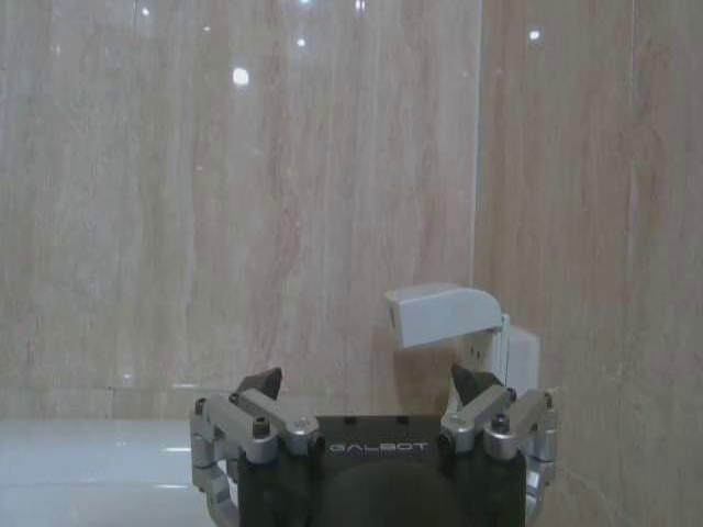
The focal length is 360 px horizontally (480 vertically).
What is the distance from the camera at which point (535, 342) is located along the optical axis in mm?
355

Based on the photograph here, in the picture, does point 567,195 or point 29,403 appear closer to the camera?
point 567,195

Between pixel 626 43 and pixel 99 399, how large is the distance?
59.8cm

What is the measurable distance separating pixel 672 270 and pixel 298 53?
434 mm

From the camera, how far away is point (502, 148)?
0.422 meters

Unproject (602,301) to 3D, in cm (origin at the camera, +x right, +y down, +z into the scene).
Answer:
(19.7, 1.9, 27.6)

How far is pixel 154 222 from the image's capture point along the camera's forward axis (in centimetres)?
44.4

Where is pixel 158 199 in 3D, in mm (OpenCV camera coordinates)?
(-248, -66, 445)

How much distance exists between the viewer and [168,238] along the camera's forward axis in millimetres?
445

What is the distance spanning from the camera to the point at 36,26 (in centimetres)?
43.9

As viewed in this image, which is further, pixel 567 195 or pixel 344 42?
pixel 344 42

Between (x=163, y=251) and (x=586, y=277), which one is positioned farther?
(x=163, y=251)

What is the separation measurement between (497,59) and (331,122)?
0.717 ft

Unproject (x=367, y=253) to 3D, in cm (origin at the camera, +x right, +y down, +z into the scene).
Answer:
(1.8, -1.6, 47.9)

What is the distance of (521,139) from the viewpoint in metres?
0.387

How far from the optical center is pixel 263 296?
0.457 meters

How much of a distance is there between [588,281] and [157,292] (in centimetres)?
46.7

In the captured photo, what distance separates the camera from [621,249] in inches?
10.27

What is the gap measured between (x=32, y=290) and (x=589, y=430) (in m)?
0.602

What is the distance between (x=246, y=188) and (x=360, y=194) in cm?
15.1

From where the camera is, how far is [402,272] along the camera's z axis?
0.481 metres
